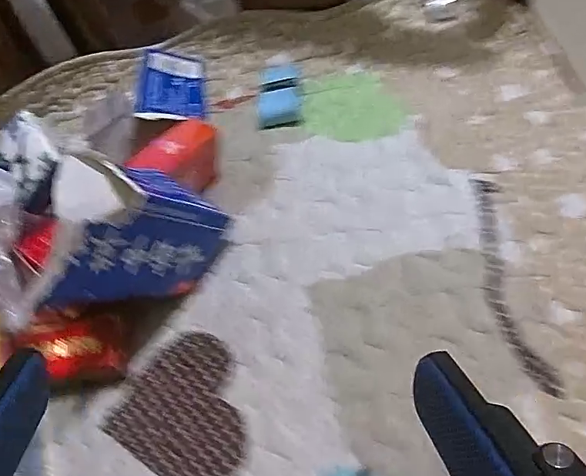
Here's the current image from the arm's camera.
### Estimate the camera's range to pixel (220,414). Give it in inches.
I'd say 7.9 inches.

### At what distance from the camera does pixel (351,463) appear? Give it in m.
0.176 meters, roughly.

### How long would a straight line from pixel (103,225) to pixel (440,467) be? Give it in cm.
The distance is about 16.5 centimeters.

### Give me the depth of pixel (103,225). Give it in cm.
About 17.4 centimeters.

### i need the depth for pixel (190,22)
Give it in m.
I'd estimate 0.851 meters.

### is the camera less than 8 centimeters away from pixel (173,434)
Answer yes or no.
No

